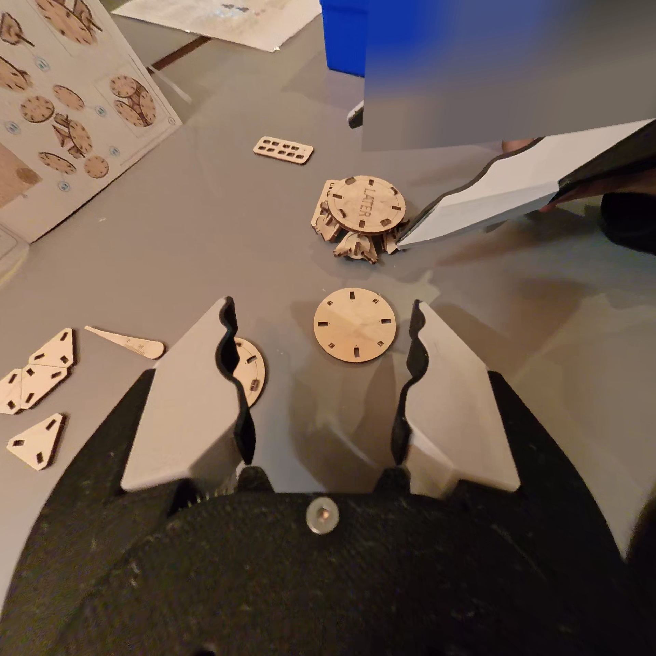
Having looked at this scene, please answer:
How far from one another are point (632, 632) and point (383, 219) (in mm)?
180

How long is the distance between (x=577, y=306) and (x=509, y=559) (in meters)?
0.202

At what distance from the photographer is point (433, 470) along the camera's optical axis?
0.066 metres

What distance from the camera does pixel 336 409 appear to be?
0.161 m

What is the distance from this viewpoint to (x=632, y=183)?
0.454ft

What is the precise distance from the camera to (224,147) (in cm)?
26.6

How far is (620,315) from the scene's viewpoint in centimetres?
18.0

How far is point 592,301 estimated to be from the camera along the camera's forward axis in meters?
0.185

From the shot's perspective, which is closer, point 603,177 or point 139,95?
point 603,177

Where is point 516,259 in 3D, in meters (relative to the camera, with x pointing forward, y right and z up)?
(0.201, 0.138, 0.050)

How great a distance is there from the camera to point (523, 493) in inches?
2.27

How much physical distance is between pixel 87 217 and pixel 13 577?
0.789ft

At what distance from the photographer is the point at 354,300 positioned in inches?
7.31

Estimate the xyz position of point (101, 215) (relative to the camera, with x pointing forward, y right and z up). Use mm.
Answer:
(233, -192, 95)

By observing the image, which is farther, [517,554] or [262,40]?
[262,40]

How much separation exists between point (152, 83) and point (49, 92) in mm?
84

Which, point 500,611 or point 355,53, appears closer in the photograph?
point 500,611
